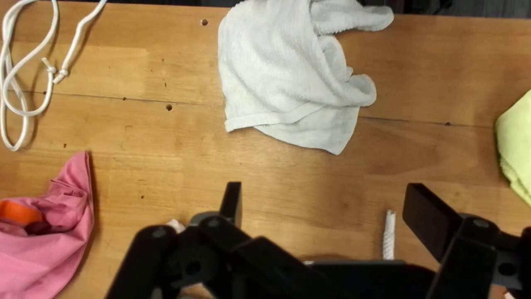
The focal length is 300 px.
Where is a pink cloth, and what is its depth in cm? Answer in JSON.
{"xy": [54, 249], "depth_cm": 38.0}
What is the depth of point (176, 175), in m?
0.437
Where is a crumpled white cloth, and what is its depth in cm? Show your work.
Pixel: (282, 66)
Edge pixels: (218, 50), (374, 83)
Apparent size = √((374 - 218)² + (83 - 50)²) = 159 px
Actual size ≈ 21.5 cm
Distance = focal length · actual size / apparent size = 300 · 21.5 / 159 = 40.6 cm
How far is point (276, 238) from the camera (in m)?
0.418
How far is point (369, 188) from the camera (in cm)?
40.9
